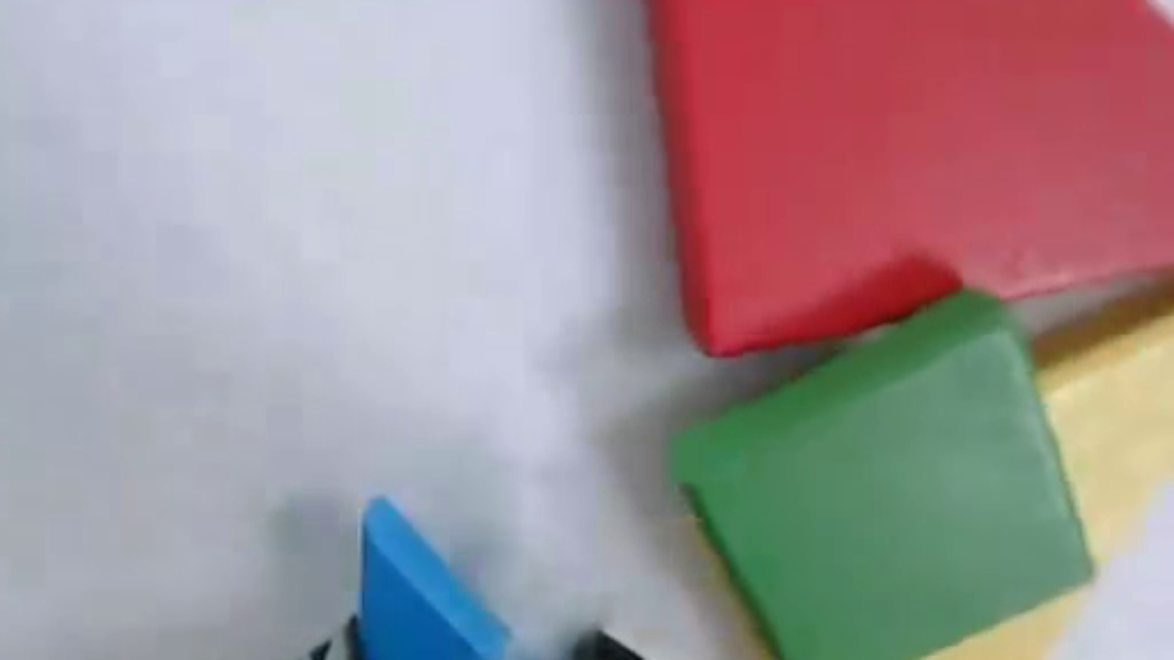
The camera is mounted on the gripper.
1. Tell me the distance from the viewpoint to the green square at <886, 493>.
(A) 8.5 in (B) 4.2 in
(B) 4.2 in
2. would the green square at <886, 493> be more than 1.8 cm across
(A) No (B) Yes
(B) Yes
